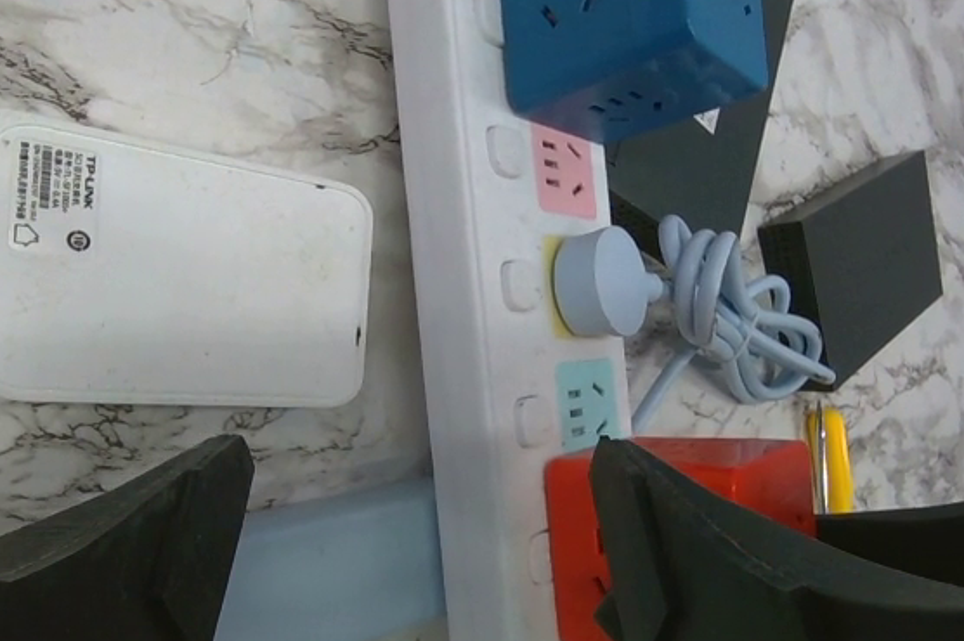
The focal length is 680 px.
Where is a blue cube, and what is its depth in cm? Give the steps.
Pixel: (630, 40)
Edge pixels: (505, 44), (763, 44)
Size in the image = 763 − 505 = 258 px
Real size ≈ 7.4 cm
Depth = focal length × real size ÷ size in the image = 680 × 7.4 ÷ 258 = 19.5 cm
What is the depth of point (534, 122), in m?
0.214
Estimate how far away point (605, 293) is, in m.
0.213
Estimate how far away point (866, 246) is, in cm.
39.0
